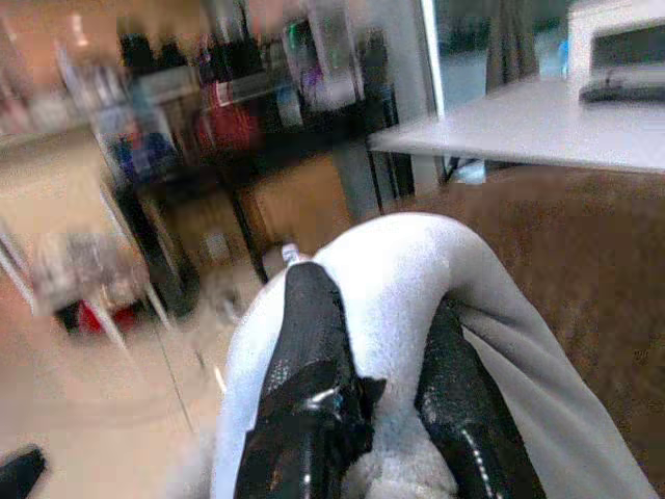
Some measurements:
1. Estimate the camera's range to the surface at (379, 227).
about 8.6 cm
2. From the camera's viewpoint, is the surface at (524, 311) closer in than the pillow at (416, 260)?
no
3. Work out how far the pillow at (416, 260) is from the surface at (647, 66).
about 127.5 cm
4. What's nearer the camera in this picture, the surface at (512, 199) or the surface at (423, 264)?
the surface at (423, 264)
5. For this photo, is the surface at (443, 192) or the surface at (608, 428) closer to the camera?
the surface at (608, 428)
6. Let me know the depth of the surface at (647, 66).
about 101.6 cm
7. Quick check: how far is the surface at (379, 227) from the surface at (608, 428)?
about 9.4 cm
